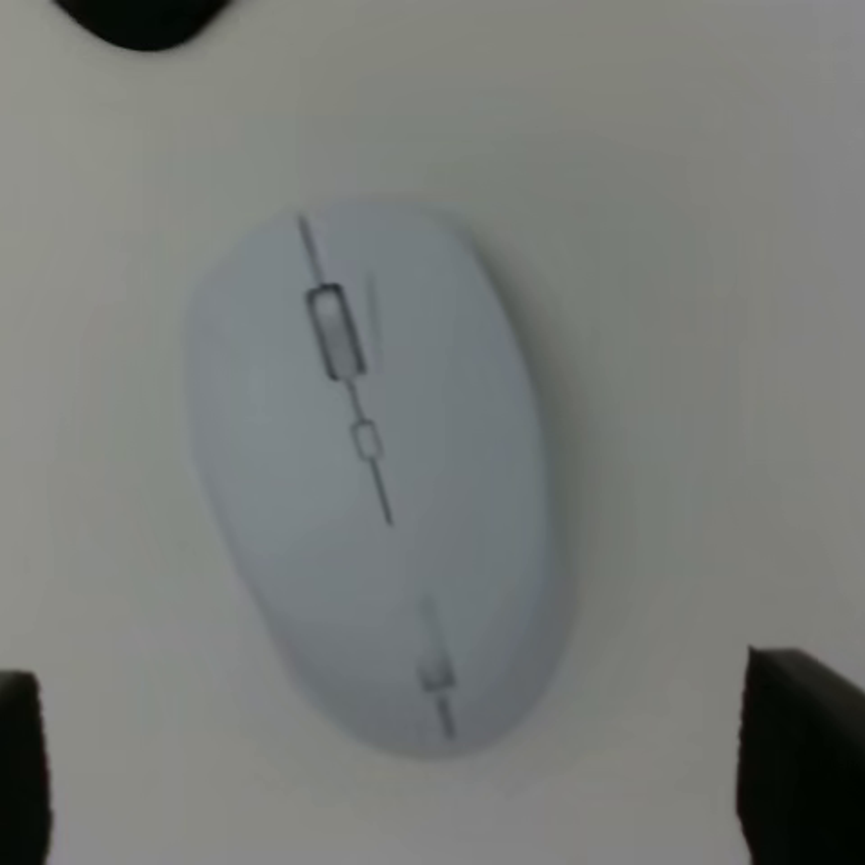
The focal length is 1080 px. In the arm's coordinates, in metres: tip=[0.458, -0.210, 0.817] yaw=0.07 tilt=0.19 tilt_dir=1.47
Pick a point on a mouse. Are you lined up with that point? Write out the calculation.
Mouse: pixel (368, 476)
Going straight down, the gripper lands at: (366, 536)
Error right in the picture ≈ 0.001 m
Error up in the picture ≈ 0.010 m
Picture right, in the arm's axes = (cos(yaw), sin(yaw)) = (cos(0.07), sin(0.07)) = (0.998, 0.070)
Picture up, in the arm's axes = (-sin(yaw), cos(yaw)) = (-0.070, 0.998)
Move = error right × picture right + error up × picture up = 0.001 × (0.998, 0.070) + 0.010 × (-0.070, 0.998) = (0.000, 0.010) m
New position = tip + move = (0.458, -0.210) + (0.000, 0.010) = (0.458, -0.200) m
Length of the move = √(0.000² + 0.010²) = 0.010 m
Lined up (within 0.02 m)? 0.010 < 0.02, so yes
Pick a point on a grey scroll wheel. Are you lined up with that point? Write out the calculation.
Grey scroll wheel: pixel (330, 336)
Going straight down, the gripper lands at: (366, 536)
Error right in the picture ≈ -0.006 m
Error up in the picture ≈ 0.033 m
Picture right, in the arm's axes = (cos(yaw), sin(yaw)) = (cos(0.07), sin(0.07)) = (0.998, 0.070)
Picture up, in the arm's axes = (-sin(yaw), cos(yaw)) = (-0.070, 0.998)
Move = error right × picture right + error up × picture up = -0.006 × (0.998, 0.070) + 0.033 × (-0.070, 0.998) = (-0.008, 0.033) m
New position = tip + move = (0.458, -0.210) + (-0.008, 0.033) = (0.450, -0.177) m
Length of the move = √((-0.008)² + 0.033²) = 0.034 m
Lined up (within 0.02 m)? 0.034 ≥ 0.02, so no
